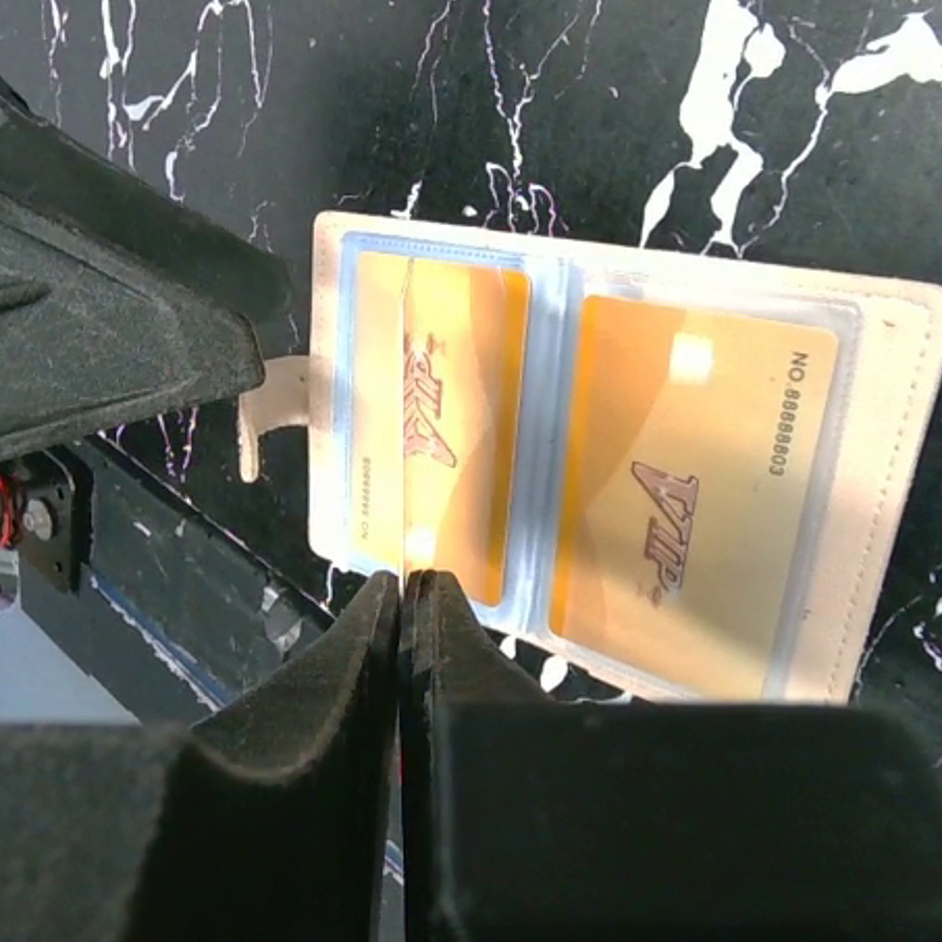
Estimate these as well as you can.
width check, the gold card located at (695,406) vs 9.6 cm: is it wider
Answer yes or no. No
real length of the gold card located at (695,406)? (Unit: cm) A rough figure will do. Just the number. 8
